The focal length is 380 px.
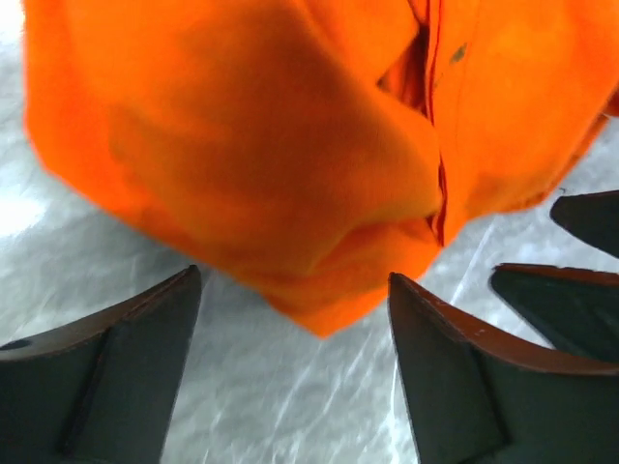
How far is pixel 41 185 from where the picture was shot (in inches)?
4.93

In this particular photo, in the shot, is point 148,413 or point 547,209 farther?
point 547,209

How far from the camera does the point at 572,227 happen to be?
0.176 m

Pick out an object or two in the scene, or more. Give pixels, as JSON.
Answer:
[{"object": "shirt", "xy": [291, 163]}]

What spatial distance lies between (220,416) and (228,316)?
0.057m

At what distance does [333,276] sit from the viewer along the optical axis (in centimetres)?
15.5

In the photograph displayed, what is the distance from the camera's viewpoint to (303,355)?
7.86 inches

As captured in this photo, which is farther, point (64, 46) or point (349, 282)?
point (349, 282)

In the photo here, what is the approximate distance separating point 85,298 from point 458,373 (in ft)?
0.436

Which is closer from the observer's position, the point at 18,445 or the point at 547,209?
the point at 18,445

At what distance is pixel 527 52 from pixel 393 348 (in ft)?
0.547

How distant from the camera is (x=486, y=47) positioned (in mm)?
127

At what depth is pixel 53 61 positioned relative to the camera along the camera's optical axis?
0.110 meters

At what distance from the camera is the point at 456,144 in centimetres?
14.8

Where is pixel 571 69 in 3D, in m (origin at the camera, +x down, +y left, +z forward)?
(-0.063, -0.101, 0.143)

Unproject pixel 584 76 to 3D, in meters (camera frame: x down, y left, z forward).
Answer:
(-0.061, -0.107, 0.145)

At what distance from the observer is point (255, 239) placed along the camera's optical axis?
115 mm

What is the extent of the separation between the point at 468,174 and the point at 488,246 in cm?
9.1
